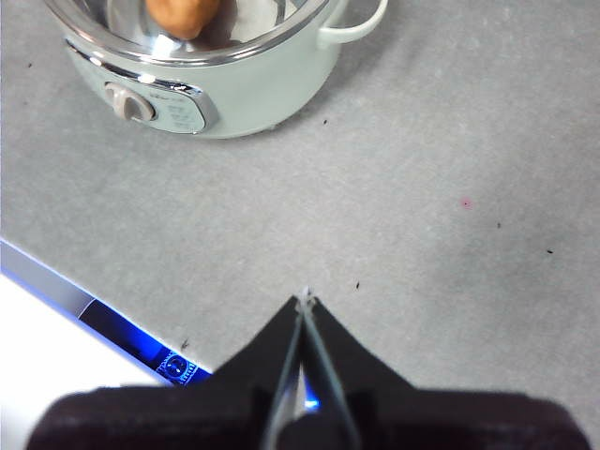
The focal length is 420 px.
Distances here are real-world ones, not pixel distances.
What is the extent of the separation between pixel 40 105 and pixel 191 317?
10.18 inches

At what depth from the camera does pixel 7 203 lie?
0.396 metres

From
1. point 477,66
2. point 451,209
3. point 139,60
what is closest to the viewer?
point 139,60

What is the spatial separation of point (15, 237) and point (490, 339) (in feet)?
1.457

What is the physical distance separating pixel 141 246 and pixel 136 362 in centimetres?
10.3

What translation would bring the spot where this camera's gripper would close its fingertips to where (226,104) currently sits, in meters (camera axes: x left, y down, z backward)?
(0.064, -0.120, -0.199)

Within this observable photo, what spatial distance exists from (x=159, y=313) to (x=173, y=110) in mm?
179

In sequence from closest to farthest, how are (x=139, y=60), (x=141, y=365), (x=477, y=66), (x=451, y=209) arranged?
(x=139, y=60)
(x=141, y=365)
(x=451, y=209)
(x=477, y=66)

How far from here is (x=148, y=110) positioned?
329 millimetres

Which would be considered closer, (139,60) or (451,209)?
(139,60)

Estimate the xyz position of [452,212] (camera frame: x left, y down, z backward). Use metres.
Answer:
(-0.140, -0.011, -0.410)

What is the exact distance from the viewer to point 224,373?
83 mm

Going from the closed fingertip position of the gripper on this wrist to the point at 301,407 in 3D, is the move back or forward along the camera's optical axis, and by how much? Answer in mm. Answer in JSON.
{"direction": "forward", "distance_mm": 123}

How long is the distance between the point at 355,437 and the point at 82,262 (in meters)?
0.384

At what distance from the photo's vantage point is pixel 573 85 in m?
0.443

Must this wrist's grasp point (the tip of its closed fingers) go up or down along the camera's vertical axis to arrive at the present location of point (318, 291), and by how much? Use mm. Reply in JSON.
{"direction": "down", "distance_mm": 37}

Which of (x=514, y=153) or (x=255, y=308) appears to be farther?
(x=514, y=153)

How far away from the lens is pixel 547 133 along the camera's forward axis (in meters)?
0.431

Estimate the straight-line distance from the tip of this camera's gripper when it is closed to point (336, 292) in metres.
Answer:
0.261

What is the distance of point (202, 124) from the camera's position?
34.1 centimetres

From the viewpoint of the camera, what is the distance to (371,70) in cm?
44.0

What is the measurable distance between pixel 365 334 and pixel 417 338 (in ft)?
0.156

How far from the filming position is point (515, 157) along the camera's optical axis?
424mm

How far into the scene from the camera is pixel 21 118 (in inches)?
16.31

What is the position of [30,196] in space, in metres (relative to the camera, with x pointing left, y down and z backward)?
(0.260, -0.026, -0.398)

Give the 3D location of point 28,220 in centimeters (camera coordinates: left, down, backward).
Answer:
(25.8, -0.3, -39.3)
